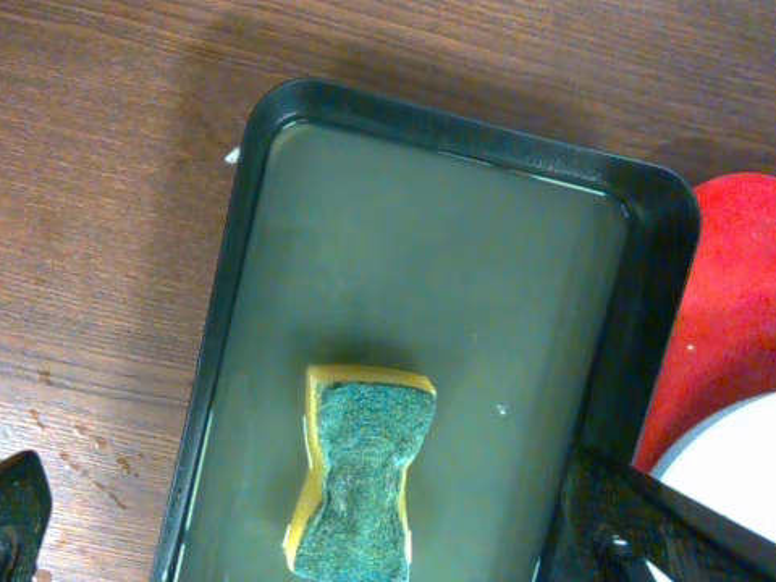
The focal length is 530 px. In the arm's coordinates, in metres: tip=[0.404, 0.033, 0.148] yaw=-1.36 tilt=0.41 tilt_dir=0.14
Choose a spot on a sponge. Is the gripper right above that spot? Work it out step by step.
Sponge: at (367, 403)
Going straight down, the gripper lands at: (298, 348)
Offset right in the picture: about 0.030 m
Offset up in the picture: about -0.020 m
Picture right, in the arm's axes = (cos(yaw), sin(yaw)) = (cos(-1.36), sin(-1.36)) = (0.209, -0.978)
Picture up, in the arm's axes = (-sin(yaw), cos(yaw)) = (0.978, 0.209)
Move = offset right * picture right + offset up * picture up = 0.030 * (0.209, -0.978) + (-0.020) * (0.978, 0.209) = (-0.013, -0.034) m
Goal = tip + move = (0.404, 0.033) + (-0.013, -0.034) = (0.391, -0.001) m
Length of the move = sqrt((-0.013)^2 + (-0.034)^2) = 0.036 m
Lined up (within 0.02 m)? 0.036 >= 0.02, so no
